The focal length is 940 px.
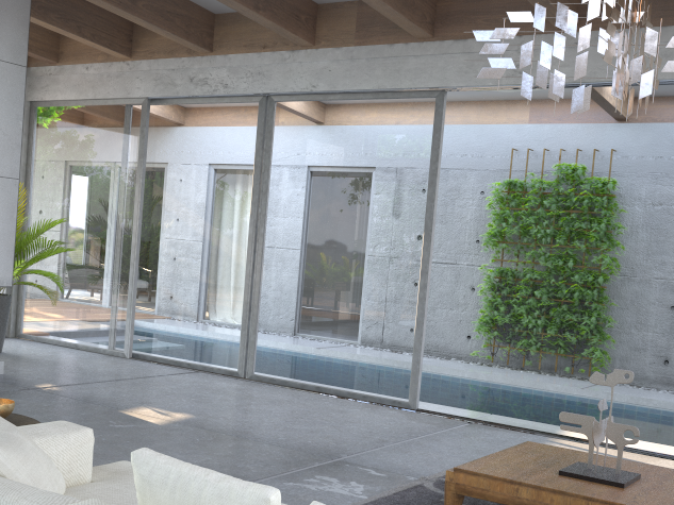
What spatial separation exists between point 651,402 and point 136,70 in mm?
6426

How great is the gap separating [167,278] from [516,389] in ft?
13.3

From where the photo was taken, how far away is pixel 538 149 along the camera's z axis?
12.0 metres

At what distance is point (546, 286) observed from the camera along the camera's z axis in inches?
461

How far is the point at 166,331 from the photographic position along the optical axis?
9619 millimetres

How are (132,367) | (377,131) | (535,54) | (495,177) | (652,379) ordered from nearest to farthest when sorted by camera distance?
1. (535,54)
2. (377,131)
3. (132,367)
4. (652,379)
5. (495,177)

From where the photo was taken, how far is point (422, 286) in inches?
321

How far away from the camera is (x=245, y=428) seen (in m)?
6.62

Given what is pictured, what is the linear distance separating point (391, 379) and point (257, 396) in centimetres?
118

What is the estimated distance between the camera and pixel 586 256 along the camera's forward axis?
1149 centimetres

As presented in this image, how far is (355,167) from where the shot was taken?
8.56 metres

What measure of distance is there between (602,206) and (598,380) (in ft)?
23.2

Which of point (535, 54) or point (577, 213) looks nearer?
point (535, 54)

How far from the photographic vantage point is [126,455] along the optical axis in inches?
216

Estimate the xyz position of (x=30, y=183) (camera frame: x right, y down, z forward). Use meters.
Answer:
(-3.52, -0.80, 10.65)

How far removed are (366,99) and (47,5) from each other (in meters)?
3.14

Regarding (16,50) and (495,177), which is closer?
(16,50)

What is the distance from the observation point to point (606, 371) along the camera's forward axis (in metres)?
11.5

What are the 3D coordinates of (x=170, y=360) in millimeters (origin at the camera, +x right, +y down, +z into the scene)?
(-1706, 1116, 9566)

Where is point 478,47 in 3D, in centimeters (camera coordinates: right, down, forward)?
(113, -165, 783)

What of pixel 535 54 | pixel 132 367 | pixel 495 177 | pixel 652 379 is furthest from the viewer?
pixel 495 177

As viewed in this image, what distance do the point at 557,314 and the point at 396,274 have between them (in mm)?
3940

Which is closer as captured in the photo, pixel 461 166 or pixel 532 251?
pixel 532 251
